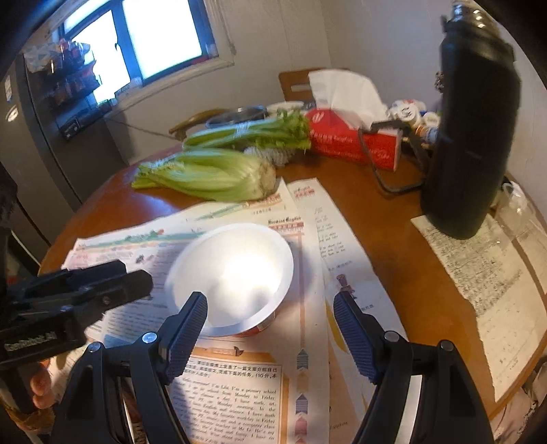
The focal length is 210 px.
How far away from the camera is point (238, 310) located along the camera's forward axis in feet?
0.620

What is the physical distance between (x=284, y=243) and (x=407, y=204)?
0.670ft

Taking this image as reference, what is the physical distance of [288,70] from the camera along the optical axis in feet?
3.252

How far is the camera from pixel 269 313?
0.127 metres

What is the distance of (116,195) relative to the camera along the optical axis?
46.6 cm

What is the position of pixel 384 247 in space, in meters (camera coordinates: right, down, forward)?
(0.126, 0.009, 0.210)

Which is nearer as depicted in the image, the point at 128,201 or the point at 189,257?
the point at 189,257

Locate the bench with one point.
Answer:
[386, 239]

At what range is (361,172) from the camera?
31.1 cm

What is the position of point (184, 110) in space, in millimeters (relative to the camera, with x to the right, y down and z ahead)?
(-550, -815, 1063)

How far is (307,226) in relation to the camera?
0.813 feet

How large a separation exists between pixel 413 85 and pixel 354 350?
0.898 m

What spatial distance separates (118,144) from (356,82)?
1.506 meters

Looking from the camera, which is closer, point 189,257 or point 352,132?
point 189,257

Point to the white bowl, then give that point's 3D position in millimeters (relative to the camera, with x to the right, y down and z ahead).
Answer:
[236, 277], at (-35, 39, 208)

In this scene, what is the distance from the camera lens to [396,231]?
22.1 centimetres

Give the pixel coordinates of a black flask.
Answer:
(472,137)

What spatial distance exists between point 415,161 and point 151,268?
1.580 ft

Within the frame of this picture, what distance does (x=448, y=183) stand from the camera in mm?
171

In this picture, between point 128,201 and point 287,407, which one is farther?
point 128,201
